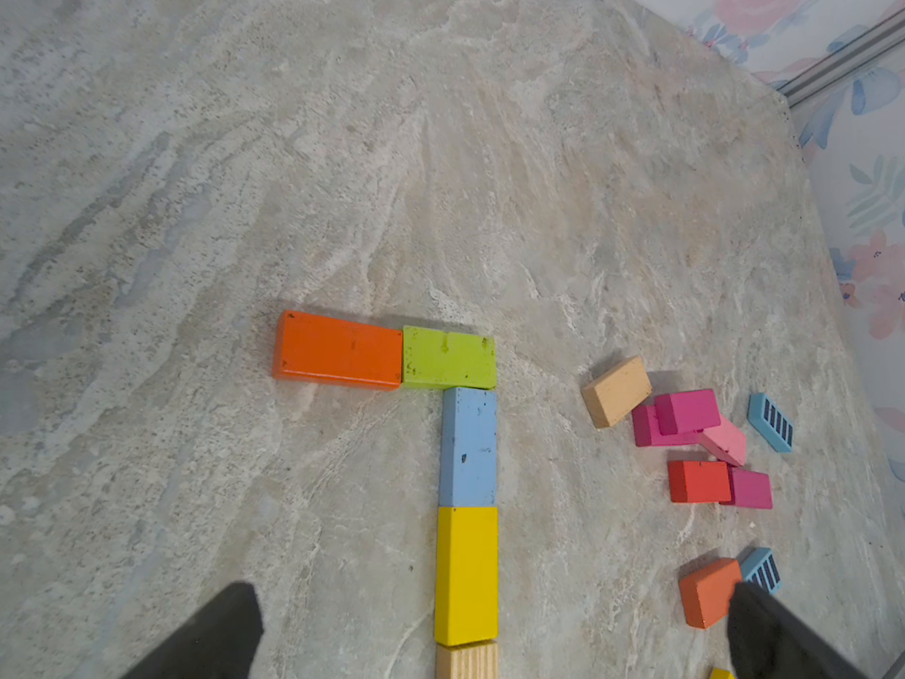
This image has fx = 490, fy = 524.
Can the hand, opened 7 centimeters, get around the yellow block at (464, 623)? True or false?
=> true
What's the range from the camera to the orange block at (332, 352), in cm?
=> 24.1
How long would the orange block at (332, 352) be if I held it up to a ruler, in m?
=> 0.062
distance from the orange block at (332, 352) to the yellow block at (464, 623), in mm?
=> 143
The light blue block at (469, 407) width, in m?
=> 0.032
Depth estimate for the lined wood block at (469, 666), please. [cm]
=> 24.4
